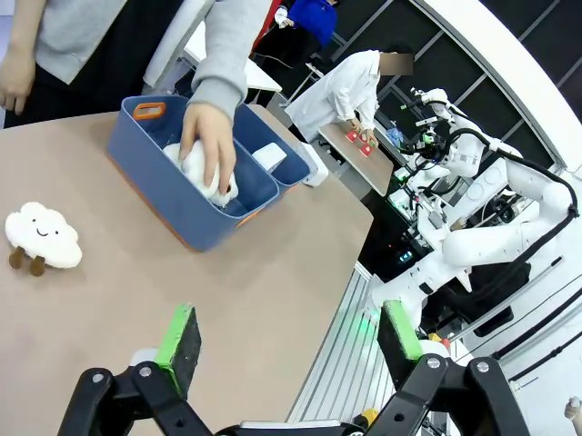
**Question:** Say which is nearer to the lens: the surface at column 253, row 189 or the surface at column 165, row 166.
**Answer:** surface at column 165, row 166

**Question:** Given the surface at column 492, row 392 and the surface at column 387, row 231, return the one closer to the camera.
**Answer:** surface at column 492, row 392

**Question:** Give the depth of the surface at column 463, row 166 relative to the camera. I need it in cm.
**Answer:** 101.9

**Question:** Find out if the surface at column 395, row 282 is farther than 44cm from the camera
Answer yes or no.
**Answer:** yes

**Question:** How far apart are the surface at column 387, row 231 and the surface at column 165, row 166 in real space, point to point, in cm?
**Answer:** 185.6

